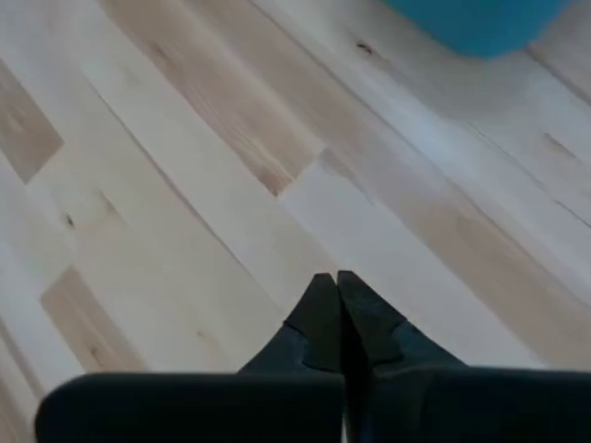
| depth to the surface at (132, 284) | 266 mm |
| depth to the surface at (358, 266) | 234 mm |
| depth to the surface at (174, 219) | 264 mm |
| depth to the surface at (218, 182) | 259 mm |
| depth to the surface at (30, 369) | 279 mm |
